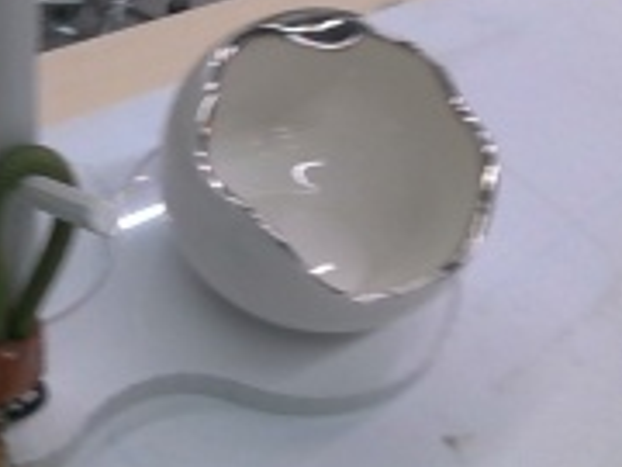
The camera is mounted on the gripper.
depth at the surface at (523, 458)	12.9 in
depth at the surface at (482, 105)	19.7 in
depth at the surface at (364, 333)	13.1 in
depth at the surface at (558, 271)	16.2 in
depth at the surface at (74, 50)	17.8 in
